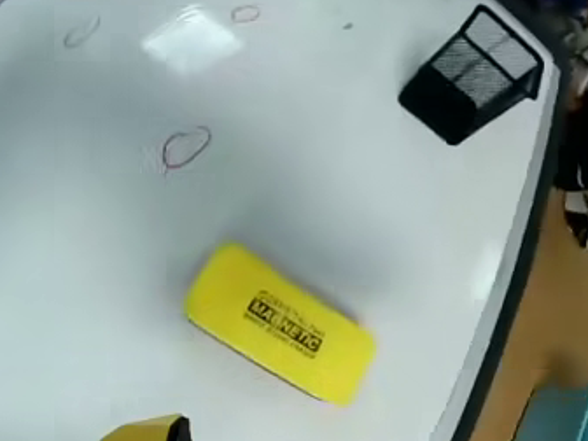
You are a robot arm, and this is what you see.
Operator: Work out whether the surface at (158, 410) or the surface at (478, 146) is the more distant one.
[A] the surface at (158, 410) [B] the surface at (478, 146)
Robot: B
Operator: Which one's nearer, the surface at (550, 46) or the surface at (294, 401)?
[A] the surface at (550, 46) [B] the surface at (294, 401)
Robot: B
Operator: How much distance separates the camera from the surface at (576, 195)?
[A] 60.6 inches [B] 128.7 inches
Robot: A
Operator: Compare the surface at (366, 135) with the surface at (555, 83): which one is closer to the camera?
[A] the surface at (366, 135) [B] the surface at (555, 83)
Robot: A
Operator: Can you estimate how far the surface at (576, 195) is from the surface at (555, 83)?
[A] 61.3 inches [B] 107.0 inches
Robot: A
